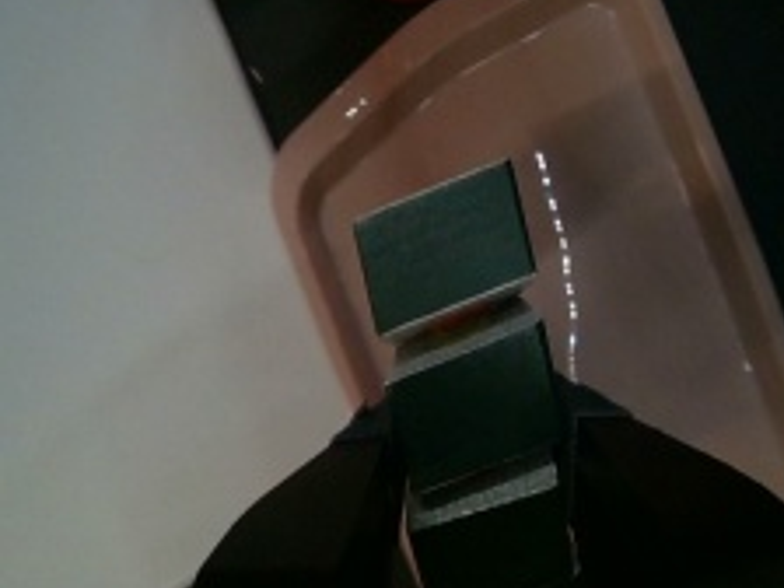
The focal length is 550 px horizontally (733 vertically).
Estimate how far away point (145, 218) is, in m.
0.218
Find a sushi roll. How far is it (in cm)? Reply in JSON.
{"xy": [449, 260], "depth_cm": 10.7}
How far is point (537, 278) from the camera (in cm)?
21.0
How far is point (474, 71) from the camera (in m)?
0.208
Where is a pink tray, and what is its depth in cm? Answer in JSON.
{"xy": [684, 232], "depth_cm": 20.6}
